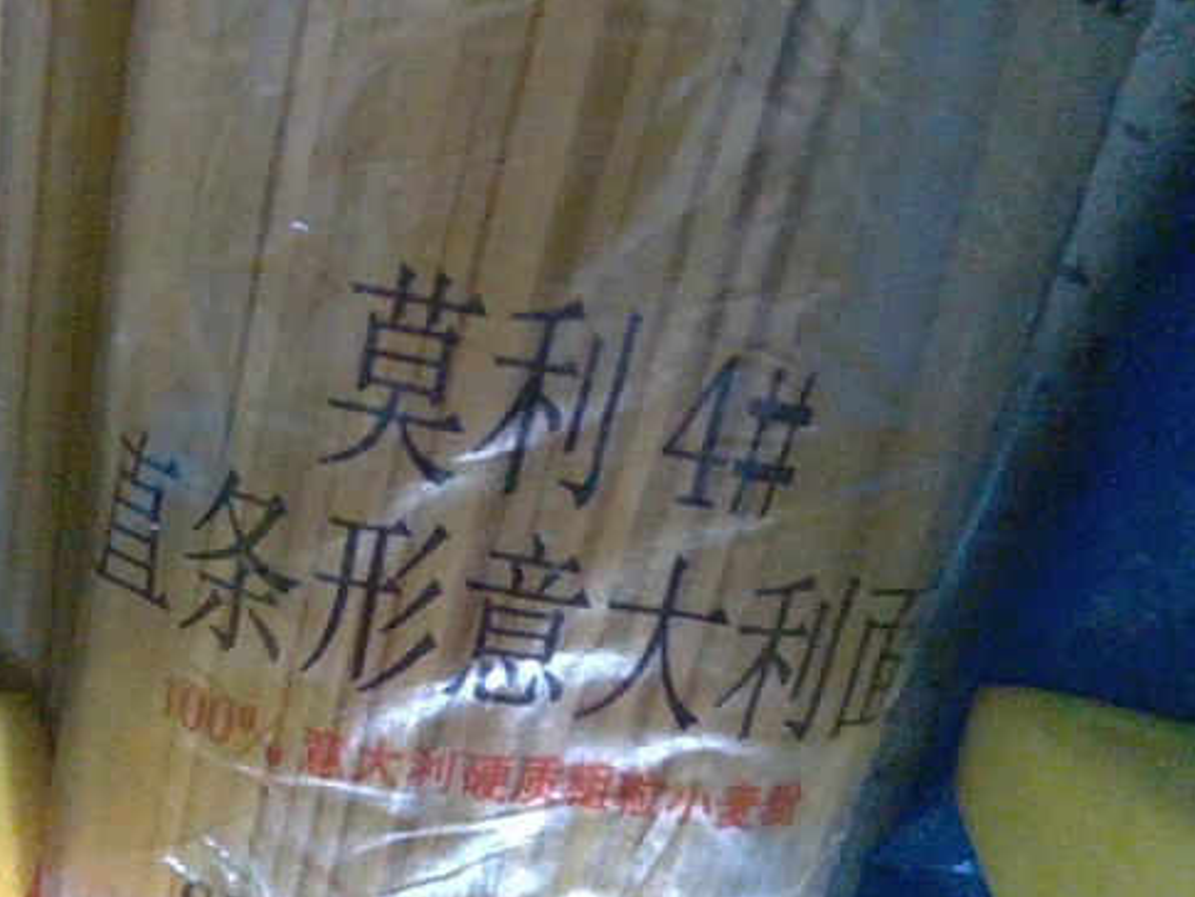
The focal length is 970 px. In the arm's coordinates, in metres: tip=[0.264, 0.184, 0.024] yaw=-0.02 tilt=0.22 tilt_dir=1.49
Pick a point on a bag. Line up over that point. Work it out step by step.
Bag: at (585, 274)
Going straight down, the gripper lands at: (503, 740)
Gap right in the picture: about 0.006 m
Gap up in the picture: about 0.047 m
Picture right, in the arm's axes = (cos(yaw), sin(yaw)) = (cos(-0.02), sin(-0.02)) = (1.000, -0.020)
Picture up, in the arm's axes = (-sin(yaw), cos(yaw)) = (0.020, 1.000)
Move = gap right * picture right + gap up * picture up = 0.006 * (1.000, -0.020) + 0.047 * (0.020, 1.000) = (0.007, 0.047) m
Target = tip + move = (0.264, 0.184) + (0.007, 0.047) = (0.271, 0.231) m
Length of the move = sqrt(0.007^2 + 0.047^2) = 0.048 m
Lined up before moving (within 0.02 m)? 0.048 >= 0.02, so no
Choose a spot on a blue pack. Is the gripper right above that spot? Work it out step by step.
Blue pack: at (1151, 496)
Going straight down, the gripper lands at: (503, 740)
Gap right in the picture: about 0.056 m
Gap up in the picture: about 0.026 m
Picture right, in the arm's axes = (cos(yaw), sin(yaw)) = (cos(-0.02), sin(-0.02)) = (1.000, -0.020)
Picture up, in the arm's axes = (-sin(yaw), cos(yaw)) = (0.020, 1.000)
Move = gap right * picture right + gap up * picture up = 0.056 * (1.000, -0.020) + 0.026 * (0.020, 1.000) = (0.057, 0.025) m
Target = tip + move = (0.264, 0.184) + (0.057, 0.025) = (0.321, 0.209) m
Length of the move = sqrt(0.057^2 + 0.025^2) = 0.062 m
Lined up (within 0.02 m)? 0.062 >= 0.02, so no
